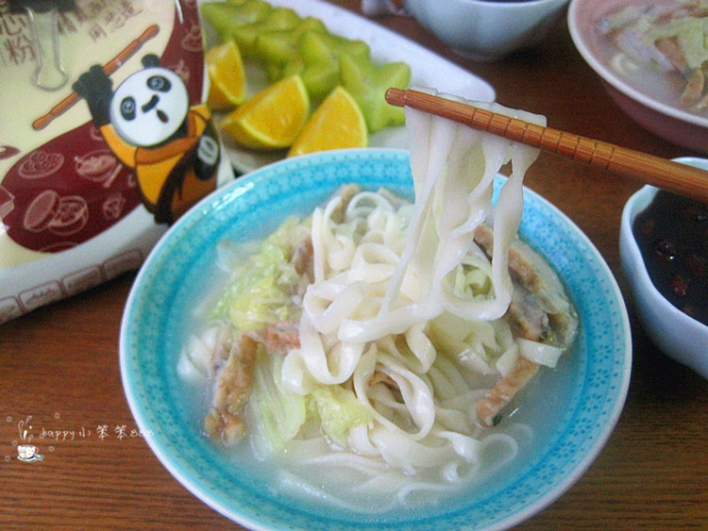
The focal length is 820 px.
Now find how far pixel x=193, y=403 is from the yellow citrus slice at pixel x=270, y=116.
The actual distance between the yellow citrus slice at pixel x=270, y=116 and pixel x=193, y=403 is close to 0.179 m.
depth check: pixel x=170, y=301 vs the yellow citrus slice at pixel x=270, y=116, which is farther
As for pixel x=170, y=301 and the yellow citrus slice at pixel x=270, y=116, the farther away is the yellow citrus slice at pixel x=270, y=116.
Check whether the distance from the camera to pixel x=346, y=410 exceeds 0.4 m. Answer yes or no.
No
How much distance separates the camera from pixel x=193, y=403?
Along the camera's viewing axis, pixel x=193, y=403 is 0.344 m out.
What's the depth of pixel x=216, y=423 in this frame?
Along the camera's viewing axis, pixel x=216, y=423 is 0.334 m out.
